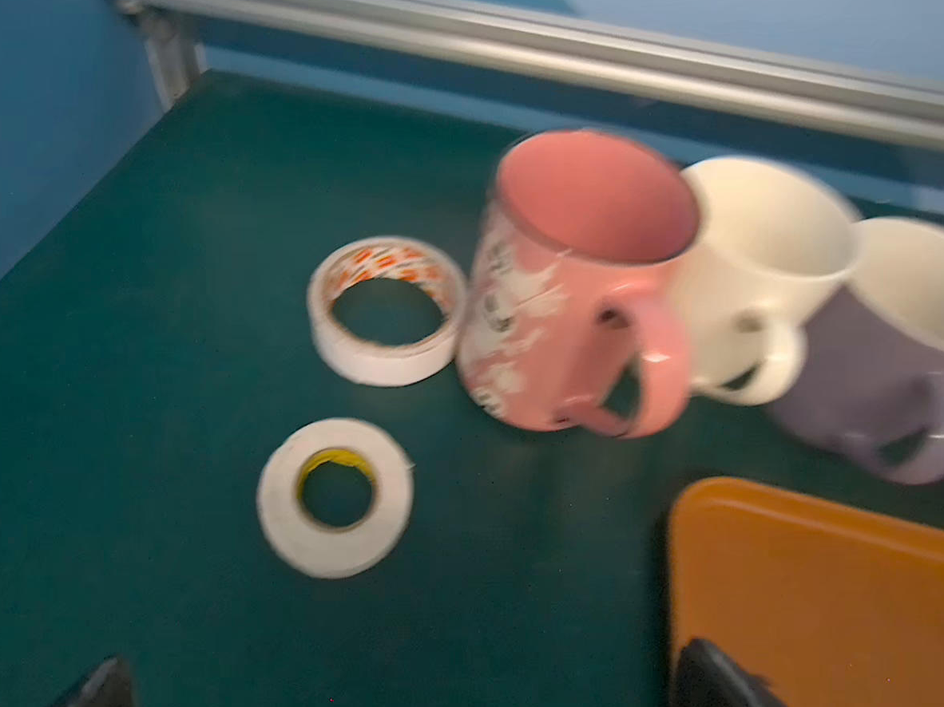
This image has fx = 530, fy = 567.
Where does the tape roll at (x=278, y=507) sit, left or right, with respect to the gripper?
I'd say left.
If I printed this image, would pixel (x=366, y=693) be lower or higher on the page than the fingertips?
Pixel (x=366, y=693) is lower in the image.
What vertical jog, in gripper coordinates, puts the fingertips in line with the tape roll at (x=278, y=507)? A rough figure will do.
Move 9cm down.
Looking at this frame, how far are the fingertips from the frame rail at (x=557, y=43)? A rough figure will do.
41cm.
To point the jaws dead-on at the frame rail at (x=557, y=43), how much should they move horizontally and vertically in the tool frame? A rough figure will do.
You'd move 12cm to the right and 10cm up.
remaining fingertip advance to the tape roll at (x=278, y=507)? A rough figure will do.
Looks like 13cm.
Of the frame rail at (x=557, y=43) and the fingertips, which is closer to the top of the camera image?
The frame rail at (x=557, y=43) is nearer the top of the camera image than the fingertips.
